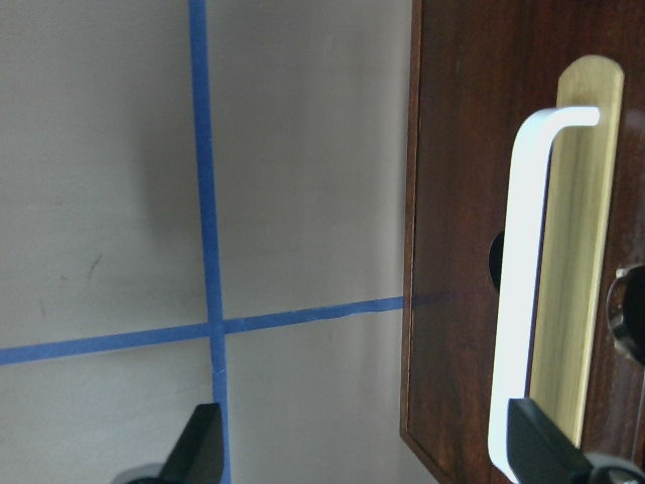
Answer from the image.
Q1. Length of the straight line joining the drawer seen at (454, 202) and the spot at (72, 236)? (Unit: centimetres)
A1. Roughly 23 cm.

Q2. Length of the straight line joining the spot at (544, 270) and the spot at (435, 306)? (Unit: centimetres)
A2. Roughly 12 cm.

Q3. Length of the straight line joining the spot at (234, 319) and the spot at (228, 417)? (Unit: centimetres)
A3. Roughly 7 cm.

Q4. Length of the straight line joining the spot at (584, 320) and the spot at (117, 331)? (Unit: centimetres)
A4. Roughly 26 cm.

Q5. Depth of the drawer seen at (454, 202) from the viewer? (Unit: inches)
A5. 12 in.

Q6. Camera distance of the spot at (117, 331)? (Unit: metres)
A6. Depth: 0.30 m.

